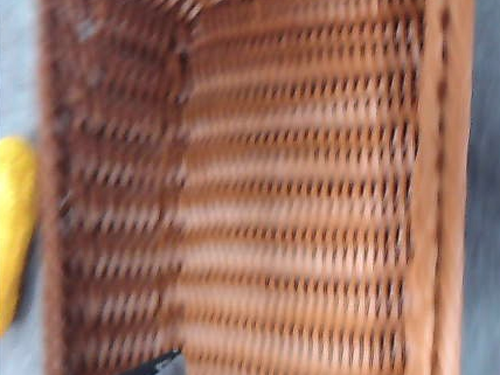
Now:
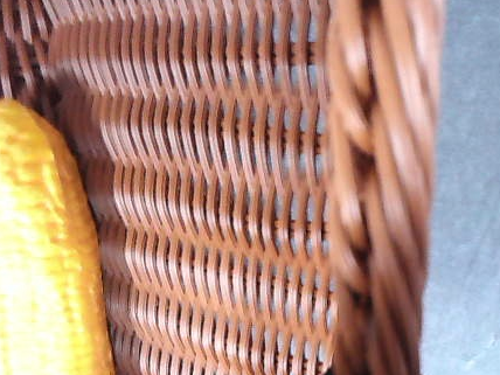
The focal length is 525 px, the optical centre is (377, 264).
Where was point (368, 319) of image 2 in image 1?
moved
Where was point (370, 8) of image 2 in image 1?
moved
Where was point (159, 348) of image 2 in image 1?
out of view
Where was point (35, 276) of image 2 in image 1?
out of view
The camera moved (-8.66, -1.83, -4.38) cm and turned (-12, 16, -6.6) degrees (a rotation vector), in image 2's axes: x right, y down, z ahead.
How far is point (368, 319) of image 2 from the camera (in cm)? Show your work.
In image 1: it moved, so can't triangulate
Depth ≈ 8.5 cm
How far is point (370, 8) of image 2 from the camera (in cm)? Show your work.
In image 1: it moved, so can't triangulate
Depth ≈ 7.4 cm
